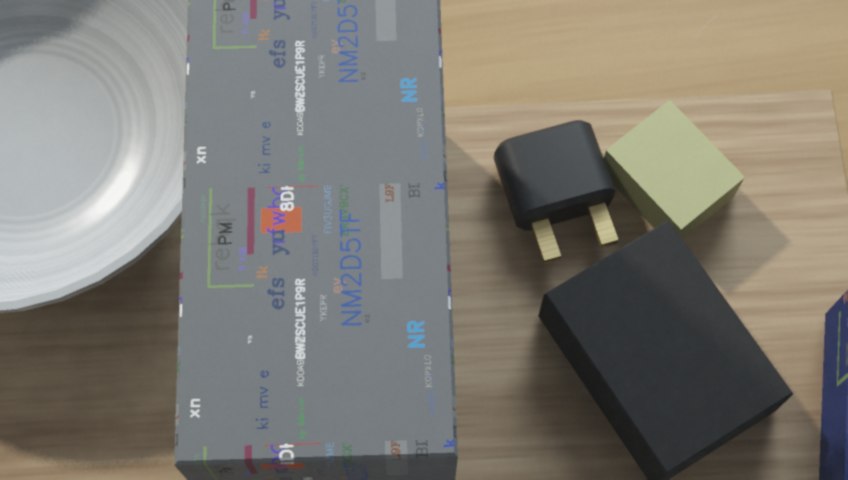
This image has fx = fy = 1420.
the spot at pixel [121, 212] camera range = 52.5 cm
true distance the box located at [662, 353] to the block located at [671, 171] = 7.2 cm
the charger located at [556, 182] camera depth = 51.6 cm
